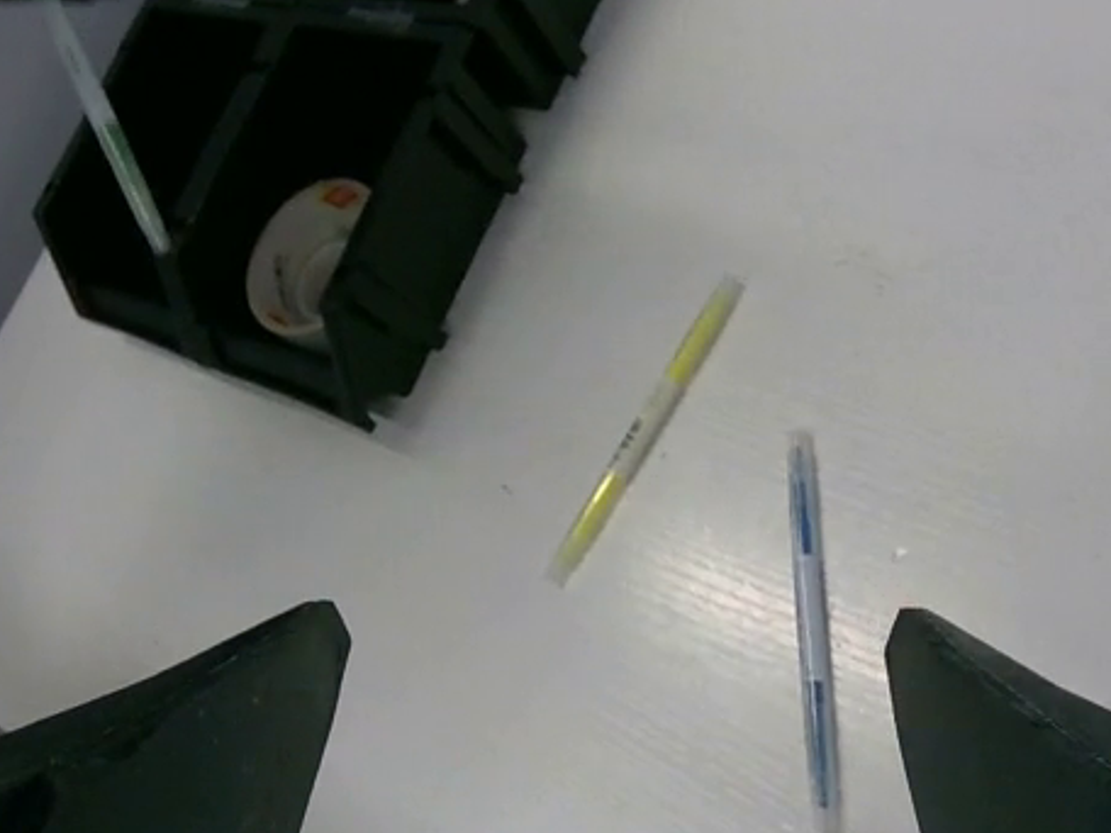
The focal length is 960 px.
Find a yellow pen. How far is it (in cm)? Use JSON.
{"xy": [705, 332], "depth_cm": 41.4}
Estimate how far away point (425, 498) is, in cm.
45.3
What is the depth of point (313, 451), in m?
0.490
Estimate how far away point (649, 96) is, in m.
0.466
